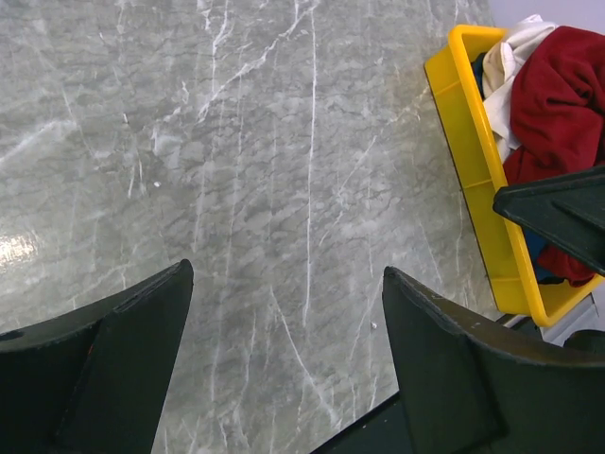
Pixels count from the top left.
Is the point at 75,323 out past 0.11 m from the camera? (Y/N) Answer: N.
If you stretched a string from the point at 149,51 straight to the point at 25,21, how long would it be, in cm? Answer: 8.2 cm.
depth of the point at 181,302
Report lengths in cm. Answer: 13.8 cm.
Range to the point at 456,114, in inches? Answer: 18.0 in.
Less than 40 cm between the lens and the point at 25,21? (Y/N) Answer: Y.
